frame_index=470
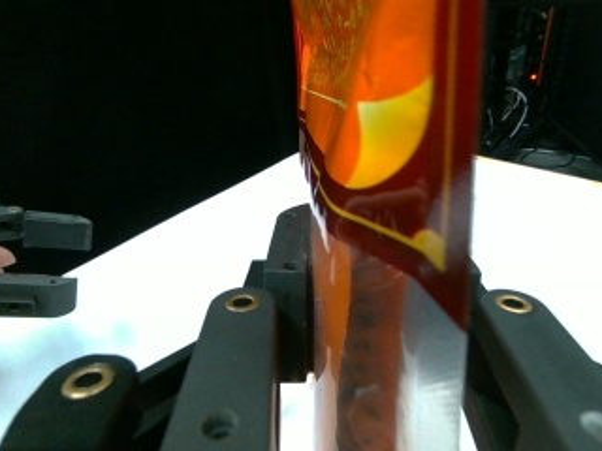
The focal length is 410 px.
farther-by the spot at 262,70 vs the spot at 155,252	0.874 m
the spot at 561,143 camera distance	1.696 m
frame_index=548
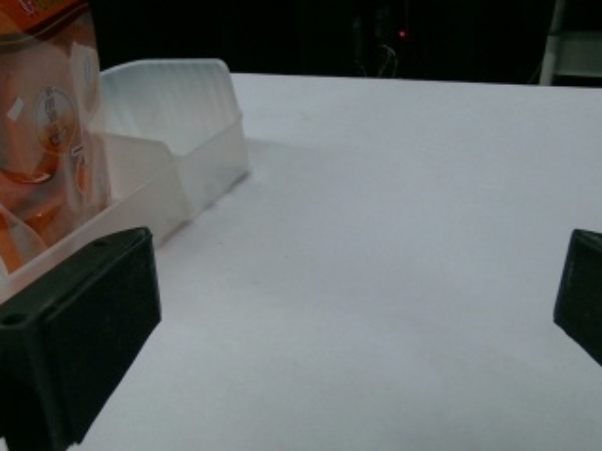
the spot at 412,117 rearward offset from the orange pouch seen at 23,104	0.190 m
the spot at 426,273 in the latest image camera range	0.230 m
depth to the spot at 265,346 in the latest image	0.211 m
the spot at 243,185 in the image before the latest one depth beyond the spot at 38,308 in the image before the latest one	0.276 m
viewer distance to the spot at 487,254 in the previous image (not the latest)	0.328 m
